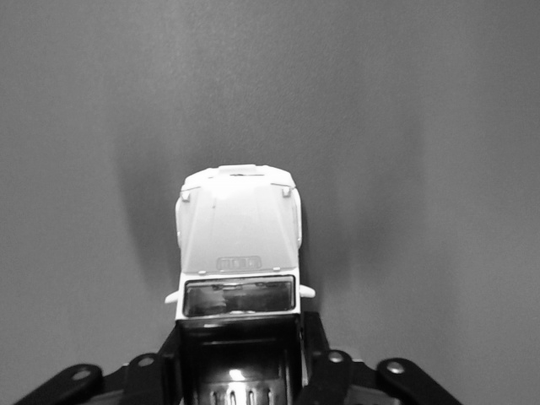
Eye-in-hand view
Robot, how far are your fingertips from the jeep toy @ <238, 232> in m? The separation between the fingertips and the jeep toy @ <238, 232> measures 0.064 m.
